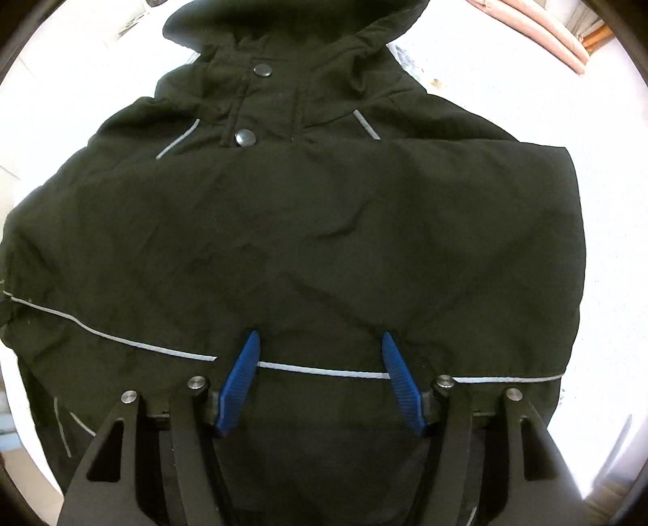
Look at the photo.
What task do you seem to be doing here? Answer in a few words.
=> Folding or handling a jacket
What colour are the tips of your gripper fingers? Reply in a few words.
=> Blue
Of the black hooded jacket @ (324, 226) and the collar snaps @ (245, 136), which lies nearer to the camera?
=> black hooded jacket
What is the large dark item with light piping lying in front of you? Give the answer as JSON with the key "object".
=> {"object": "jacket"}
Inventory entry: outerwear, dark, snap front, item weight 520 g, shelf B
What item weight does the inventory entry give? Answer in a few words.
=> 520 g
